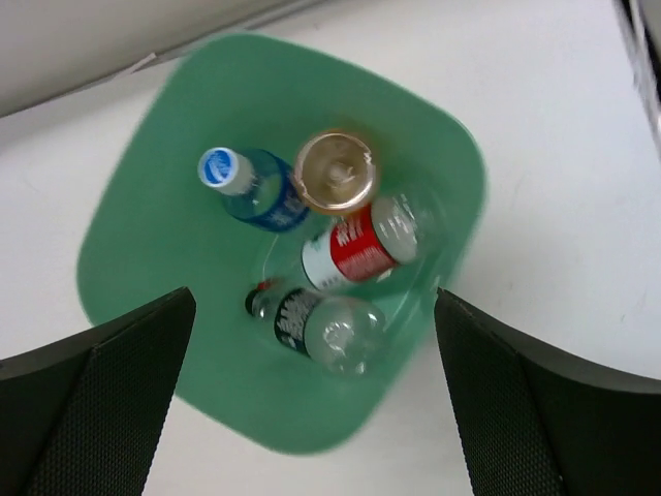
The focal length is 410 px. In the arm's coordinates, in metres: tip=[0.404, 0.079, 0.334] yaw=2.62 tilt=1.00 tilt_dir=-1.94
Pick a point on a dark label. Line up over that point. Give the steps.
Dark label: at (296, 305)
Going straight down, the gripper lands at: (385, 296)
Error right in the picture ~ -0.070 m
Error up in the picture ~ -0.009 m
Picture right, in the arm's axes = (cos(yaw), sin(yaw)) = (cos(2.62), sin(2.62)) = (-0.867, 0.498)
Picture up, in the arm's axes = (-sin(yaw), cos(yaw)) = (-0.498, -0.867)
Move = error right * picture right + error up * picture up = -0.070 * (-0.867, 0.498) + (-0.009) * (-0.498, -0.867) = (0.065, -0.027) m
Goal = tip + move = (0.404, 0.079) + (0.065, -0.027) = (0.469, 0.052) m
Length of the move = sqrt(0.065**2 + (-0.027)**2) = 0.070 m
Lined up to begin with (within 0.02 m)? 0.070 >= 0.02, so no
